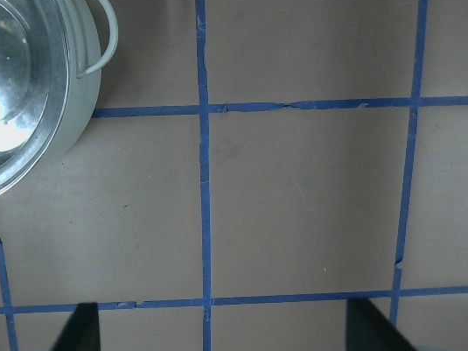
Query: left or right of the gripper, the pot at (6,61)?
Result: Left, no doubt.
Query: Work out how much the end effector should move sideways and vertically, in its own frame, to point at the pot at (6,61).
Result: The gripper should go 19 cm left and 13 cm up.
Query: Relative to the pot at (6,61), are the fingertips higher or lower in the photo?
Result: In the photo, the fingertips appear lower than the pot at (6,61).
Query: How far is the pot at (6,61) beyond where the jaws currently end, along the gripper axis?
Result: Still 25 cm.
